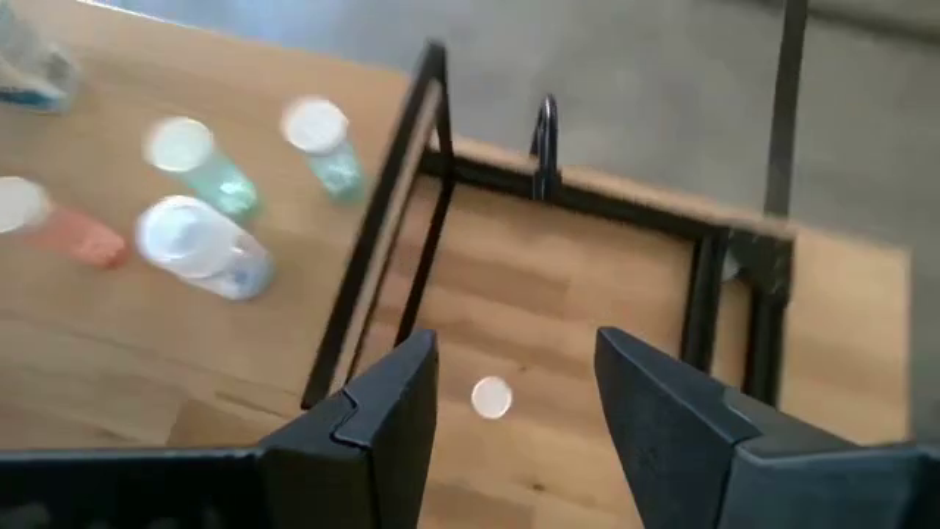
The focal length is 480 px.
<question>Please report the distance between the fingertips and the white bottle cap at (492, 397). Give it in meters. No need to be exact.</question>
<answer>About 0.23 meters</answer>
